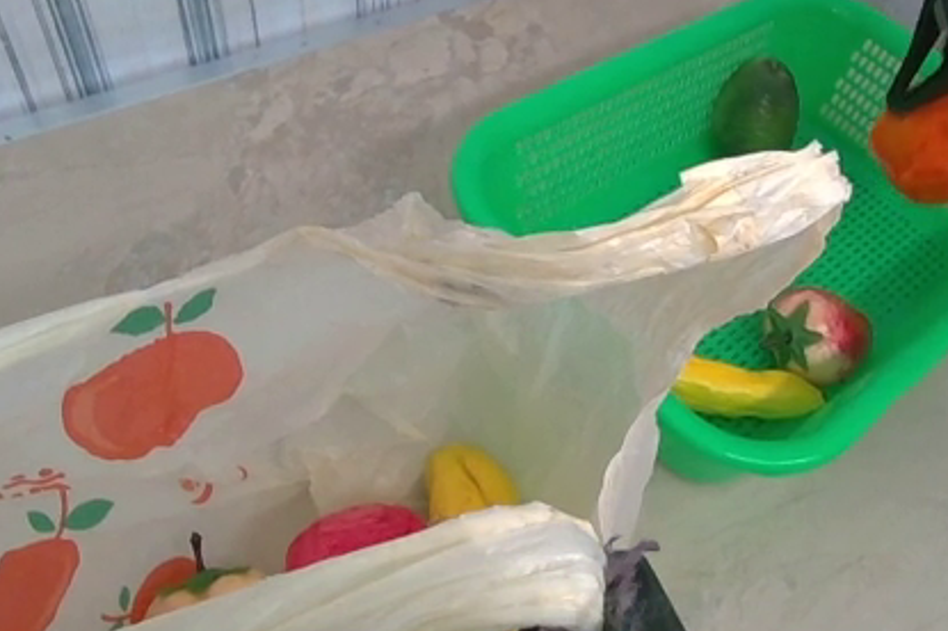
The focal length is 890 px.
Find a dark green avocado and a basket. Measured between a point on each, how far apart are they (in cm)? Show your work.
Dark green avocado: at (754, 104), depth ≈ 61.0 cm
Basket: at (617, 136), depth ≈ 58.0 cm
Gap in the image plane ≈ 9.9 cm
Depth gap = 61.0 - 58.0 = 3.0 cm
Distance = √(gap in the image plane² + depth gap²) = √(9.9² + 3.0²) = 10.3 cm
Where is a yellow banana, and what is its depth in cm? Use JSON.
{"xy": [743, 389], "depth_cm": 50.0}
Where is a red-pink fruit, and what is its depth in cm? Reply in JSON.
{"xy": [823, 332], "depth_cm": 51.1}
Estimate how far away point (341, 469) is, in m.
0.43
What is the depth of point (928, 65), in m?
0.51
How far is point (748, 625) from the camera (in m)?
0.46
